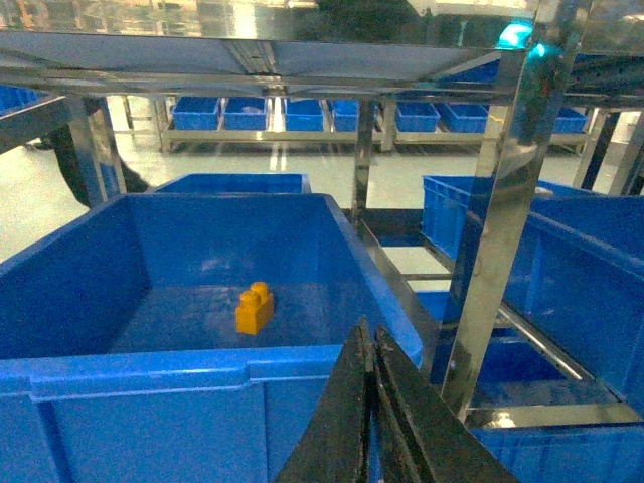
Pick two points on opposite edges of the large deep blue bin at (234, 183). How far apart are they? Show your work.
True size ≈ 33.3 cm
Edges: (166, 183), (309, 183)
Size in the image = 309 - 166 = 143 px
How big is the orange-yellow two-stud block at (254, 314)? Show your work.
True size ≈ 7.4 cm
Edges: (254, 283), (254, 334)
Size in the image = 334 - 283 = 51 px
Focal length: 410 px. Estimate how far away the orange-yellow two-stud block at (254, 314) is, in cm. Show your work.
Depth = focal length · true size / size in the image = 410 · 7.4 / 51 = 59.5 cm
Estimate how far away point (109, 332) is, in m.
0.55
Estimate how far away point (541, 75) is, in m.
0.28
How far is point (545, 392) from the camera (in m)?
0.49
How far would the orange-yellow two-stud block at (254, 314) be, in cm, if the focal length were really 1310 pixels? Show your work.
Depth = focal length · true size / size in the image = 1310 · 7.4 / 51 = 190.1 cm
